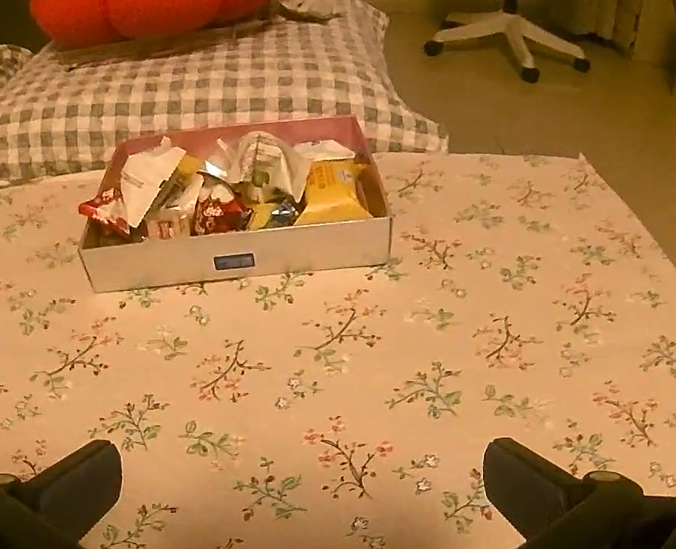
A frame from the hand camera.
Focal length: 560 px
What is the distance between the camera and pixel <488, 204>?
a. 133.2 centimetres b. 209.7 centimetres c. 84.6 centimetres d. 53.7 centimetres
d
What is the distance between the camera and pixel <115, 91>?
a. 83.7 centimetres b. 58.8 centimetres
b
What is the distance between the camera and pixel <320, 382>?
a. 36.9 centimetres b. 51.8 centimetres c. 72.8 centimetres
a
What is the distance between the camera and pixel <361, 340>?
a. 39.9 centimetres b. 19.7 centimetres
a
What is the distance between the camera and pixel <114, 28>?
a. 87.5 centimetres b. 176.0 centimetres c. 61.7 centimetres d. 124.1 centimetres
c
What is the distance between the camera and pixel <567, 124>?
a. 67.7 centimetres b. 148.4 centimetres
b
